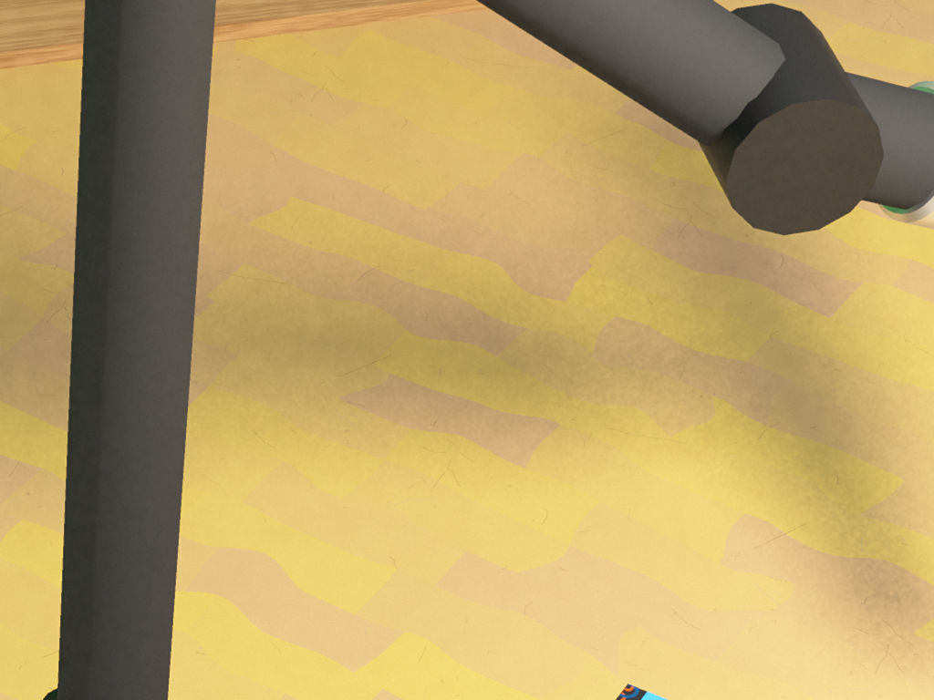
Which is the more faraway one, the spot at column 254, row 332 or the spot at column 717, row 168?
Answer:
The spot at column 254, row 332
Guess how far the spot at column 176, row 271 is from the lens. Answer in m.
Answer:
1.26 m
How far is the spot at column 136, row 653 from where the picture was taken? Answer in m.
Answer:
1.38 m
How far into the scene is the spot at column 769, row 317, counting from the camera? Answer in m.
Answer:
1.91 m
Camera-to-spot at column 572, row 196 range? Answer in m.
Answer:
2.01 m
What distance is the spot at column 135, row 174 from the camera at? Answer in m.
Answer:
1.22 m
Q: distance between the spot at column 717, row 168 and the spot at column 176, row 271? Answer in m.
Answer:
0.22 m
